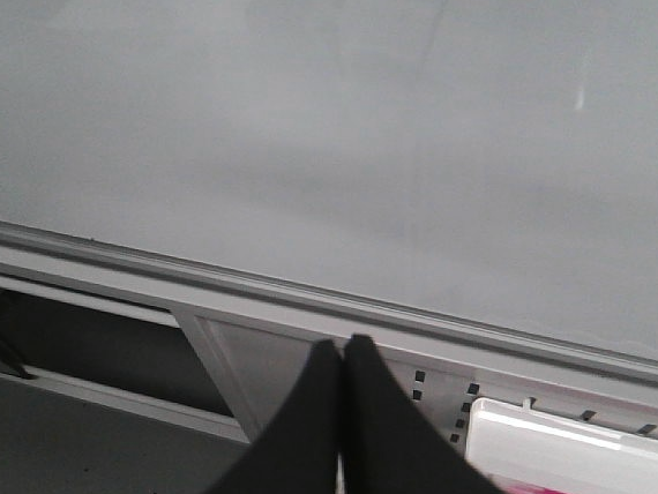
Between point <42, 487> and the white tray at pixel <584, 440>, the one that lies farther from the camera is point <42, 487>.
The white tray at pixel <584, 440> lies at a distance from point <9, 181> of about 421 millimeters.
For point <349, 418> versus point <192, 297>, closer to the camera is point <349, 418>.
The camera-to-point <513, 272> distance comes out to 275 millimeters.
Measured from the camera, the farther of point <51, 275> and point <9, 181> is point <51, 275>.
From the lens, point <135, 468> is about 1127 millimeters away.
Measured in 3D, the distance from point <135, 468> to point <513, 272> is 1053 millimeters.
